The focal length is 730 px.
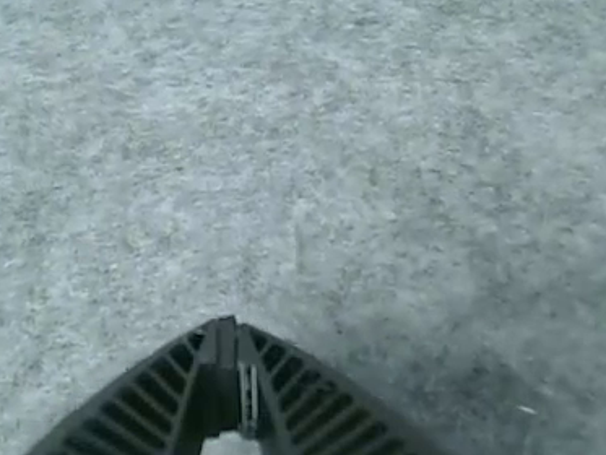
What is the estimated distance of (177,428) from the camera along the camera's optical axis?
0.101 meters

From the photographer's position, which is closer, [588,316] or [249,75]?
[588,316]

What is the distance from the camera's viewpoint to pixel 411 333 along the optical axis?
192 millimetres

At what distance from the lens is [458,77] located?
23.4cm

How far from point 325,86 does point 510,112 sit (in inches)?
2.27

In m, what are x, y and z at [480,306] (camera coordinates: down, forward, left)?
(0.021, 0.195, -0.047)

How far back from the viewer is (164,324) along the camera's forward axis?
0.641 ft

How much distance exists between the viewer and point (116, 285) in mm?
202

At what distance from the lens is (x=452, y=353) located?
18.9 centimetres

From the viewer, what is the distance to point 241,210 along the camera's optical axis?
212 mm

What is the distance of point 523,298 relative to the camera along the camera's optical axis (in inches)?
7.70

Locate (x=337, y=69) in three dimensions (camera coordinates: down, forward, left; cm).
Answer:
(-5.1, 23.7, -1.1)

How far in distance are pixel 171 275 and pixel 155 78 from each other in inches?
2.86

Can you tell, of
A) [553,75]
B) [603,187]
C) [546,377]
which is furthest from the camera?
[553,75]

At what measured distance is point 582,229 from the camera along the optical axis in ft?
0.671

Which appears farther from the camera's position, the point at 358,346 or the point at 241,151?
the point at 241,151

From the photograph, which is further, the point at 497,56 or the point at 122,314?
the point at 497,56

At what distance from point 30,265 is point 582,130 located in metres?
0.166

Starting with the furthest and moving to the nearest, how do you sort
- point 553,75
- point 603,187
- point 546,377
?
point 553,75, point 603,187, point 546,377

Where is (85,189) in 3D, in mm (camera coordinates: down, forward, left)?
(-11, 217, 65)

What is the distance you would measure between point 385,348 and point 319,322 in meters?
0.019

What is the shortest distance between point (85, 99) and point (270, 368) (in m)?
0.147

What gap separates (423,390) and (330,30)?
0.125m
